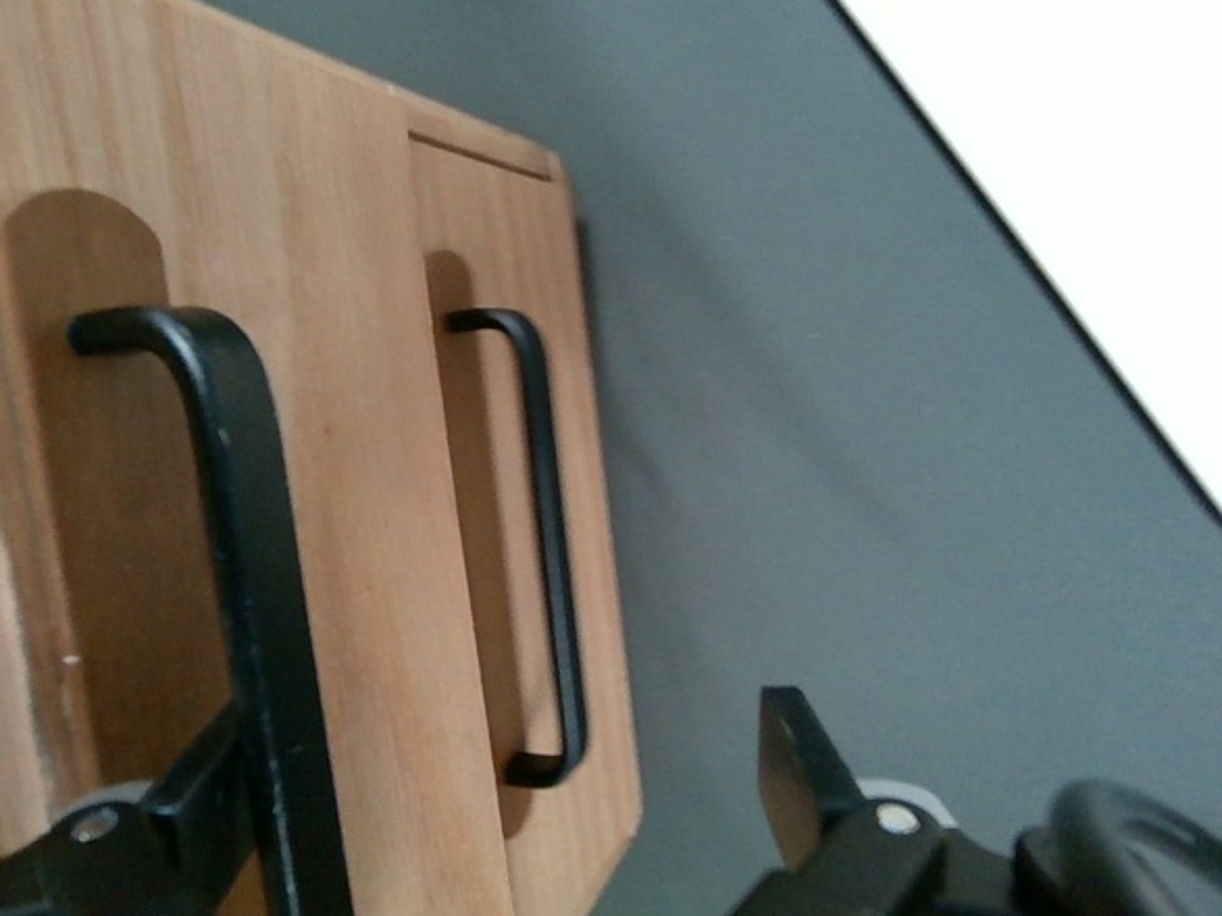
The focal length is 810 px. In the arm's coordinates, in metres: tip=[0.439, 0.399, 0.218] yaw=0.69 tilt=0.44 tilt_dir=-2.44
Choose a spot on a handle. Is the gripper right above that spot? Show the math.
Handle: at (211, 357)
Spot straight below the gripper: (771, 472)
Offset right in the image ≈ -0.025 m
Offset up in the image ≈ 0.069 m
Image right, in the arm's axes = (cos(yaw), sin(yaw)) = (cos(0.69), sin(0.69)) = (0.771, 0.637)
Image up, in the arm's axes = (-sin(yaw), cos(yaw)) = (-0.637, 0.771)
Move = offset right · image right + offset up · image up = -0.025 · (0.771, 0.637) + 0.069 · (-0.637, 0.771) = (-0.063, 0.037) m
Goal = tip + move = (0.439, 0.399) + (-0.063, 0.037) = (0.376, 0.436) m
Length of the move = √((-0.063)² + 0.037²) = 0.073 m
Lined up (within 0.02 m)? 0.073 ≥ 0.02, so no
